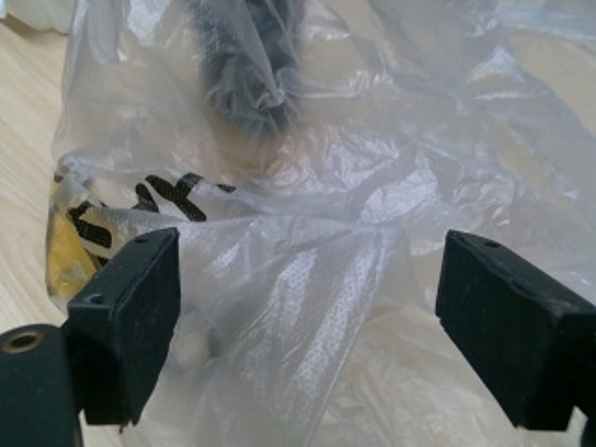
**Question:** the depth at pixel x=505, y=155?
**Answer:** 25.7 centimetres.

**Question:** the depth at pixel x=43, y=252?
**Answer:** 19.6 centimetres.

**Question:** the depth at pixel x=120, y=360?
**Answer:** 6.4 centimetres.

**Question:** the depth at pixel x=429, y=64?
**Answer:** 29.6 centimetres.

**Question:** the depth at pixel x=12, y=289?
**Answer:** 18.3 centimetres.

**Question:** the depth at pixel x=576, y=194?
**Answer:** 24.1 centimetres.

